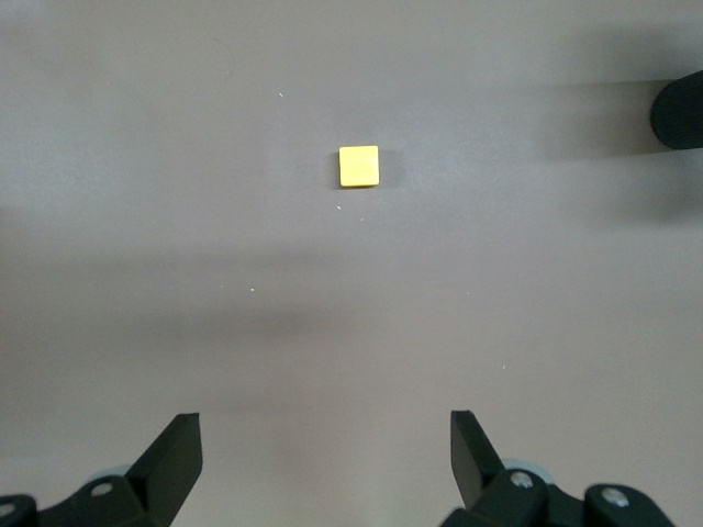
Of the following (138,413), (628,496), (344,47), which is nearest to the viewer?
(628,496)

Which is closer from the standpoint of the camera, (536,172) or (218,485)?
(536,172)

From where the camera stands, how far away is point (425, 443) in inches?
25.99

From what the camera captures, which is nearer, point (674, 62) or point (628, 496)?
point (628, 496)

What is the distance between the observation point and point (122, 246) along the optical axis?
2.012ft

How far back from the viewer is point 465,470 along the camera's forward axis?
0.438ft

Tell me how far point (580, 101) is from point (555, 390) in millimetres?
423

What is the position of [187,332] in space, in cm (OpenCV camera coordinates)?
(-24.9, 10.0, 63.2)

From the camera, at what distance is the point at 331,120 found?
588 mm

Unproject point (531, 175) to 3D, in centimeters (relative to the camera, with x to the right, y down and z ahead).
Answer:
(25.0, -12.8, 59.9)

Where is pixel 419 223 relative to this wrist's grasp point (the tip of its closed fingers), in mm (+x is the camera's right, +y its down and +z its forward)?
(104, -120, 446)

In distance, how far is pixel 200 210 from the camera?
0.606m

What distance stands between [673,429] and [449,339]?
38.5 cm

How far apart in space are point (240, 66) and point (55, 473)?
687 mm

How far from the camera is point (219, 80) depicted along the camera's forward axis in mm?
579

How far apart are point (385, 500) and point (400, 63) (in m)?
0.659

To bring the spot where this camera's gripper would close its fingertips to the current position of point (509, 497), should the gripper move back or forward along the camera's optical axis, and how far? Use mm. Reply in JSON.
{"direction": "back", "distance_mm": 66}

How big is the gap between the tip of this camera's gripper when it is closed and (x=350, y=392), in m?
0.502

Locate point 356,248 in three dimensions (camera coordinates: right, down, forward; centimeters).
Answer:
(0.3, -2.4, 61.5)

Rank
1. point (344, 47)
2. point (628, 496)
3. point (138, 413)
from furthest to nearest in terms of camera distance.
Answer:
1. point (138, 413)
2. point (344, 47)
3. point (628, 496)

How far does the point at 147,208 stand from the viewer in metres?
0.605

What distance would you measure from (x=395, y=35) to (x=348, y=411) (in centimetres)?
54.5

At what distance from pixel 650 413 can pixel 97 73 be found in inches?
37.54

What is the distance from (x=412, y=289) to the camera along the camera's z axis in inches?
24.54

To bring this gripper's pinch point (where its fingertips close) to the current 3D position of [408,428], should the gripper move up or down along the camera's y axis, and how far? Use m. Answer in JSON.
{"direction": "down", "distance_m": 0.194}

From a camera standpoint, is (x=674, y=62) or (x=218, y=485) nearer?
(x=674, y=62)

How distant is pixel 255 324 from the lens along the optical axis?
2.070 ft
